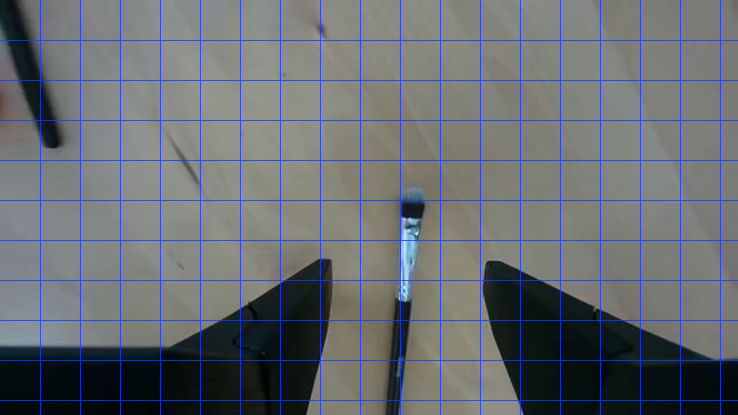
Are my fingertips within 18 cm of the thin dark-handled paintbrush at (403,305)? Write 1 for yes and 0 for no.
1
